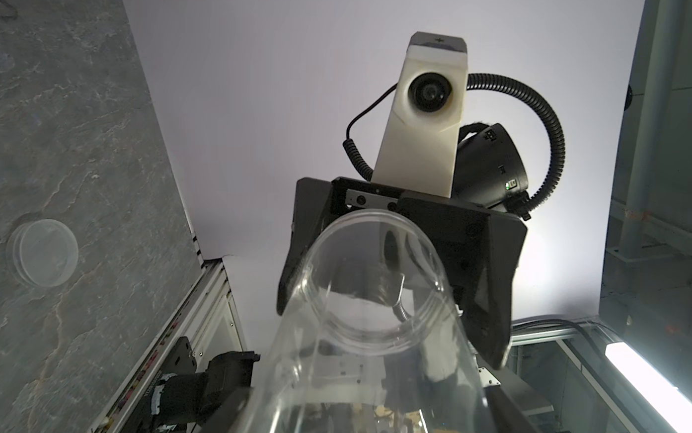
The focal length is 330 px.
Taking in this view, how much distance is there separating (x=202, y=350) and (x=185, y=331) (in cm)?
7.1

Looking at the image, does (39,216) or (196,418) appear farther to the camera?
(196,418)

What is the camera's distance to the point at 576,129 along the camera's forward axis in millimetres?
678

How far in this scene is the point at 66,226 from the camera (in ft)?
1.23

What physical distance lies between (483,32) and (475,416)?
67.9 cm

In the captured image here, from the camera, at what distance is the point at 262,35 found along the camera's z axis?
1.954 ft

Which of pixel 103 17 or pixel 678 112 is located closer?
pixel 103 17

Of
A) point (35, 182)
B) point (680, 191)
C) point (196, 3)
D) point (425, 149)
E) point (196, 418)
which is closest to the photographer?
point (425, 149)

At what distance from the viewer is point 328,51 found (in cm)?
61.2

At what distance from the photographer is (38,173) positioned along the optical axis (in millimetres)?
348

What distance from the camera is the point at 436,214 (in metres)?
0.17

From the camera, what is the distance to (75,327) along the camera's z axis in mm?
372

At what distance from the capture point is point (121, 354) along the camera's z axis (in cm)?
43.4

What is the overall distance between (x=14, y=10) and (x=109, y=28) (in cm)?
14.9

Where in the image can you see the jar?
[367,387]

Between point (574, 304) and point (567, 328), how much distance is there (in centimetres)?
6.0

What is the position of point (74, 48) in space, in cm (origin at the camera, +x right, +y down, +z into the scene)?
(-32.5, -18.9, 41.3)

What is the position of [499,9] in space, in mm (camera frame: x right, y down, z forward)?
(280, -351, 595)
